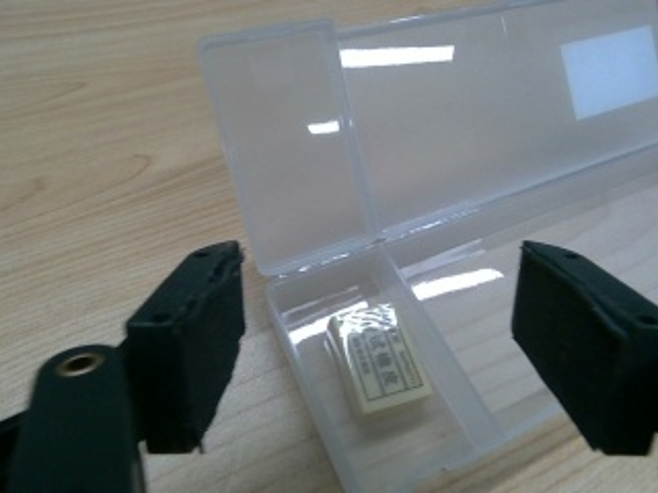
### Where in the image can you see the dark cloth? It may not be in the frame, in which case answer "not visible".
not visible

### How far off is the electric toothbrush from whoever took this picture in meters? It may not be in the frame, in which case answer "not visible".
not visible

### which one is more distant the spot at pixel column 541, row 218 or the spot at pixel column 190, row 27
The spot at pixel column 190, row 27.

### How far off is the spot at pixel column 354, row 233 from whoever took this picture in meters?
0.151 m.

